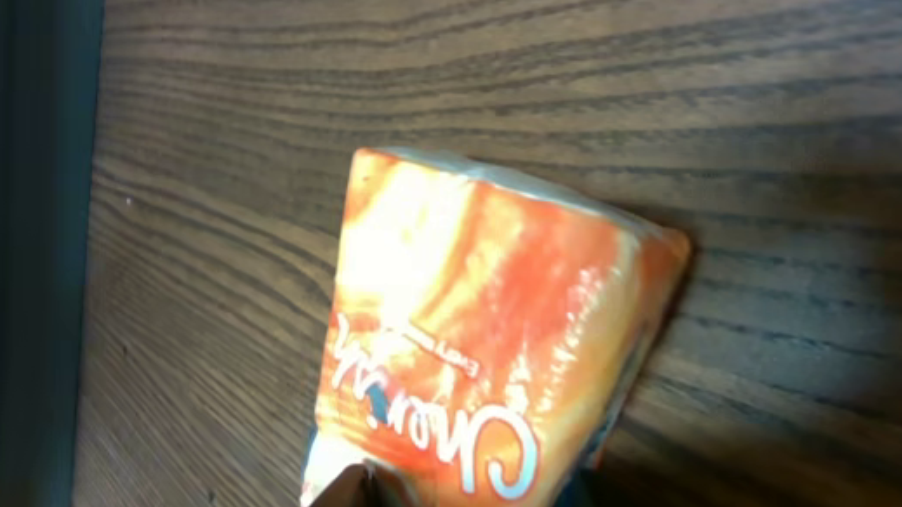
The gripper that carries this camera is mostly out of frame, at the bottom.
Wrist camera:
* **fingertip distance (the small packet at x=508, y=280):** 4.0 centimeters
